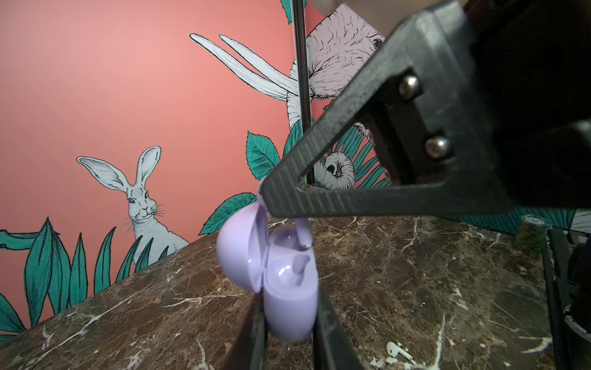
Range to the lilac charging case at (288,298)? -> ~68 millimeters
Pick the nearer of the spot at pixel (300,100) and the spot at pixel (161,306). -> the spot at pixel (161,306)
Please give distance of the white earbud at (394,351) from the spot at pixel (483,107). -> ~364 millimeters
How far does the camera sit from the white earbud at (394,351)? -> ~303 millimeters
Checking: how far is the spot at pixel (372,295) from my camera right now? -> ~397 millimeters
